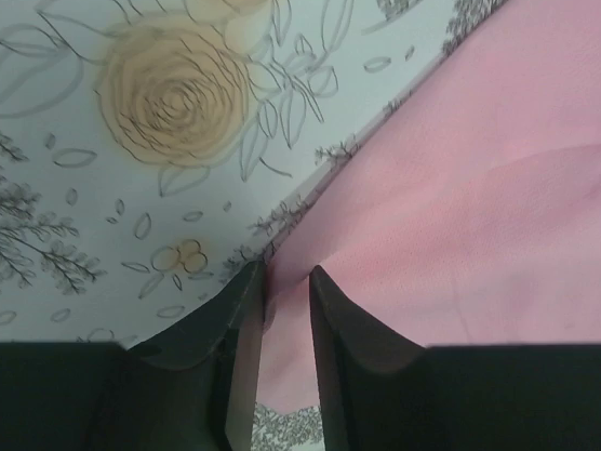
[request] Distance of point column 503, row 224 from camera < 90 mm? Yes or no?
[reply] No
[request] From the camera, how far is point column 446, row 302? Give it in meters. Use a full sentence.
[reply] Point column 446, row 302 appears at a camera distance of 0.175 m.
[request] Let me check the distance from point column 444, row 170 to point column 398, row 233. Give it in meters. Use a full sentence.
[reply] The segment joining point column 444, row 170 and point column 398, row 233 has a length of 0.027 m.
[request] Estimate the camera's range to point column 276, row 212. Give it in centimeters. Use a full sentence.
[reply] From where the picture was taken, point column 276, row 212 is about 14.1 cm away.
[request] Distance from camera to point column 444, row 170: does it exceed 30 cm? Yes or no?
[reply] No
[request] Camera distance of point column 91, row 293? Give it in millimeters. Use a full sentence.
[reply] In this image, the depth of point column 91, row 293 is roughly 130 mm.
